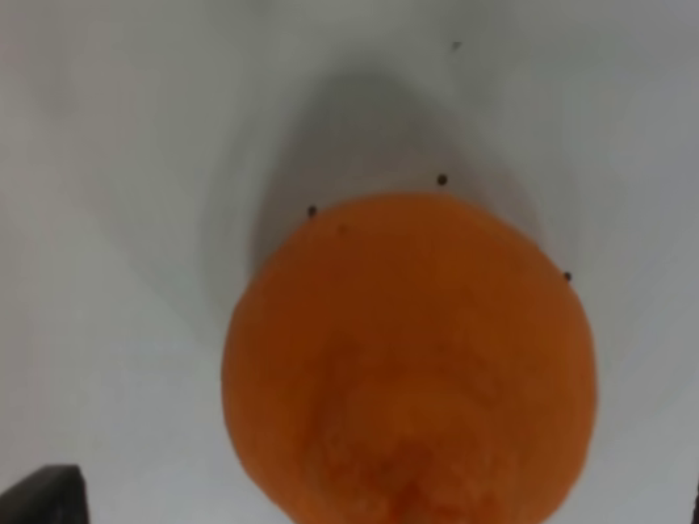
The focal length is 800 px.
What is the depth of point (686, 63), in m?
0.192
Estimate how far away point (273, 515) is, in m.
0.226
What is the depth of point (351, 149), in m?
0.195
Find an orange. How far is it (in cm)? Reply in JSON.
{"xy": [410, 380], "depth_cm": 14.4}
